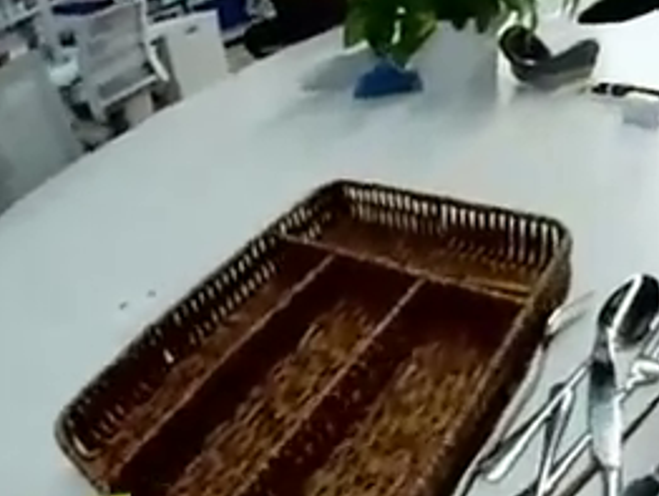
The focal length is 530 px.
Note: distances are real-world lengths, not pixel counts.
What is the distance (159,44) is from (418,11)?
2447mm

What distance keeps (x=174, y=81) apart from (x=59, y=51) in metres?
1.490

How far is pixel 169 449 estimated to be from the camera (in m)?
0.333

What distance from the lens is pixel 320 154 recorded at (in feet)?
2.355

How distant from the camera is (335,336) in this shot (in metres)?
0.412

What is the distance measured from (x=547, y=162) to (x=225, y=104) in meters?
0.682

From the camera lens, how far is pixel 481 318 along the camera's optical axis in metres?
0.362

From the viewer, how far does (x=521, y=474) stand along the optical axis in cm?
28.0

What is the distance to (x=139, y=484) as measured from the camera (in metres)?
0.314

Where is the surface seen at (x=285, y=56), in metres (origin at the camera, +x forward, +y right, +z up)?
(1.270, -0.124, 0.473)

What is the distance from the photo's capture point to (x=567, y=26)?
106.7 centimetres

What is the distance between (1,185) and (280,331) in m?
0.953

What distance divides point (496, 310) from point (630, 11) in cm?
23.0

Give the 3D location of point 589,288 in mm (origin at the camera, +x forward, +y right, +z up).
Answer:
(391, 209, -33)

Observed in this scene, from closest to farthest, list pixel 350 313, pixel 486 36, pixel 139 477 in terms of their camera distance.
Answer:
pixel 139 477, pixel 350 313, pixel 486 36

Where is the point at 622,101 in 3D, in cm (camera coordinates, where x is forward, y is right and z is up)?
(67.5, 42.4, 22.1)

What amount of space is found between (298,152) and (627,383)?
0.550 meters

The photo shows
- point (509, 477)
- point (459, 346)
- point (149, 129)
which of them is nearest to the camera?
point (509, 477)

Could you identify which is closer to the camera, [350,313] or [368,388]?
[368,388]

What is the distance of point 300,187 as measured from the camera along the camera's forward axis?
2.130 feet

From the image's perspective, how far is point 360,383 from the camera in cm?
34.3

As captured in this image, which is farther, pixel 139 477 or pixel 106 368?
pixel 106 368

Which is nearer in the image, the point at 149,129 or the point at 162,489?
the point at 162,489
